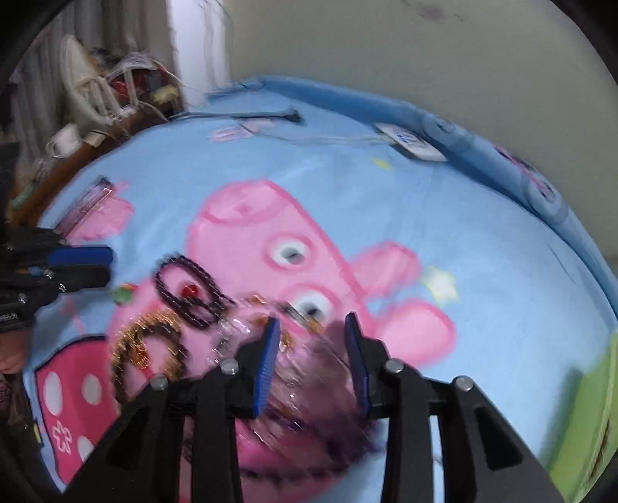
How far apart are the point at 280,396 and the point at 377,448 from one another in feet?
0.187

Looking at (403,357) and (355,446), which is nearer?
(355,446)

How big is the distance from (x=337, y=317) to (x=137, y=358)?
12.8 centimetres

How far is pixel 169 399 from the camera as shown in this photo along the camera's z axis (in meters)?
0.060

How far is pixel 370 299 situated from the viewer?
140 mm

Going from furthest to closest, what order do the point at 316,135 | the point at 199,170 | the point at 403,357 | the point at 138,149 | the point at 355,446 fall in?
the point at 138,149
the point at 316,135
the point at 199,170
the point at 403,357
the point at 355,446

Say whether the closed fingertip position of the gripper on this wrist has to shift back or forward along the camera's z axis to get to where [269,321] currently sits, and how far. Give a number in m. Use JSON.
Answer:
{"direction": "back", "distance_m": 0.020}

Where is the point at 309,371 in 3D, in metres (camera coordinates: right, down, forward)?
(-0.001, 0.055, 0.114)

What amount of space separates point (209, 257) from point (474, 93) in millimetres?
353

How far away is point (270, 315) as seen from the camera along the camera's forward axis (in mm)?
134

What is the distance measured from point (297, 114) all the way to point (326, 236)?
0.268 metres

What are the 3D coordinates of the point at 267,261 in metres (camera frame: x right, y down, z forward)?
(-0.029, -0.002, 0.158)

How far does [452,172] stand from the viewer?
0.775ft

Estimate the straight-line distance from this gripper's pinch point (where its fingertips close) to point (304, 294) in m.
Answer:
0.023

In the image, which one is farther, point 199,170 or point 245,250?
point 199,170

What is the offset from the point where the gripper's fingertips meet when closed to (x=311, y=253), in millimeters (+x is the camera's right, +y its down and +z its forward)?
(-1, -44, 33)

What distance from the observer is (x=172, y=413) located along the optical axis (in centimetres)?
5.8

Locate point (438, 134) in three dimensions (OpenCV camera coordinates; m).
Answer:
(0.168, -0.170, 0.245)

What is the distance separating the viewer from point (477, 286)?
0.469ft

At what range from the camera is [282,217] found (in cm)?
18.3

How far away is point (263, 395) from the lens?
0.074m

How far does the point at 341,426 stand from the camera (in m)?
0.096

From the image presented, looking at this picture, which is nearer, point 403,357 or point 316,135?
point 403,357

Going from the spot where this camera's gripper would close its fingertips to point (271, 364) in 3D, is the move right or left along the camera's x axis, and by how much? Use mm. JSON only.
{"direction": "left", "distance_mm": 18}

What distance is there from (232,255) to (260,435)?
117 mm

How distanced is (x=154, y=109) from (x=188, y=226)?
59.2 centimetres

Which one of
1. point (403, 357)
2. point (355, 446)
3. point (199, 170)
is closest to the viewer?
point (355, 446)
